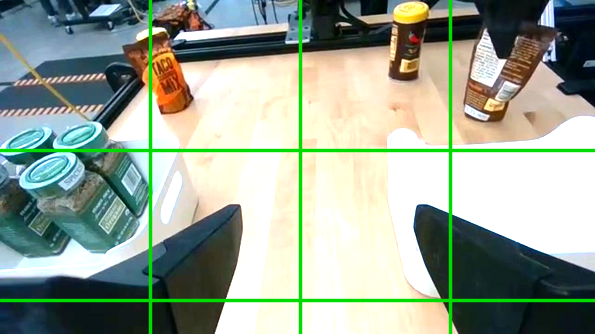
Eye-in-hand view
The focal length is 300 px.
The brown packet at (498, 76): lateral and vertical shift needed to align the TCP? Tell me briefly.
Translate 22cm right and 4cm up.
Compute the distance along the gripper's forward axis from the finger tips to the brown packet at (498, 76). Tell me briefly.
Something like 27cm.
